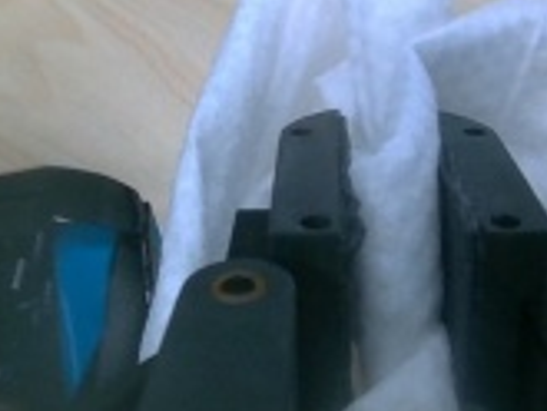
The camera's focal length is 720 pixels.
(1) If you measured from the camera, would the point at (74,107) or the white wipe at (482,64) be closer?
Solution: The white wipe at (482,64) is in front.
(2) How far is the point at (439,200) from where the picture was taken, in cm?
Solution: Approximately 8.4 cm.
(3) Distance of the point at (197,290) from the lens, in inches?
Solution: About 2.6 in from the camera.
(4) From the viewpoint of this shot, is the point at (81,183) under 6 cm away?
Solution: no
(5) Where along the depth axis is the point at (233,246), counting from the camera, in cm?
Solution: Depth: 8.1 cm.
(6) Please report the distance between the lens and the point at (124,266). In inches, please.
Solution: Around 5.3 in.
